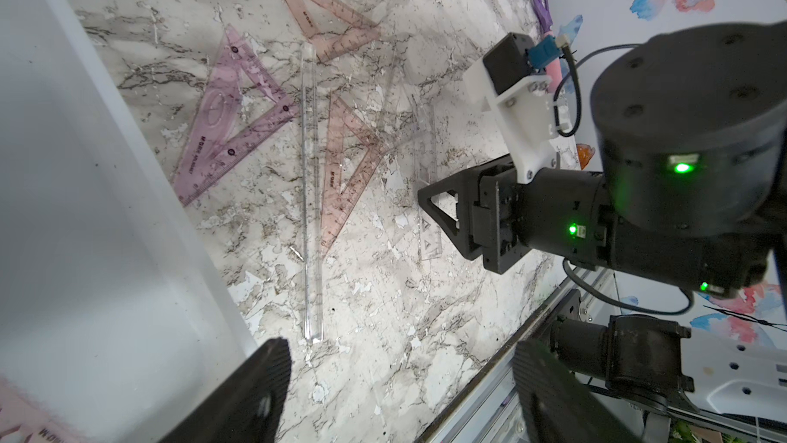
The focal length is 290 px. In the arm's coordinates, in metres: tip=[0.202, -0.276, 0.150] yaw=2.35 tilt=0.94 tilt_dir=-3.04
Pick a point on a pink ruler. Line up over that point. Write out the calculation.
Pink ruler: at (211, 155)
Going straight down, the gripper lands at: (268, 302)
Error right in the picture ≈ -0.043 m
Error up in the picture ≈ 0.089 m
Picture right, in the arm's axes = (cos(yaw), sin(yaw)) = (cos(2.35), sin(2.35)) = (-0.703, 0.711)
Picture up, in the arm's axes = (-sin(yaw), cos(yaw)) = (-0.711, -0.703)
Move = error right × picture right + error up × picture up = -0.043 × (-0.703, 0.711) + 0.089 × (-0.711, -0.703) = (-0.033, -0.093) m
New position = tip + move = (0.202, -0.276) + (-0.033, -0.093) = (0.169, -0.369) m
Distance to move = √((-0.033)² + (-0.093)²) = 0.099 m
Lined up already (within 0.02 m)? 0.099 ≥ 0.02, so no
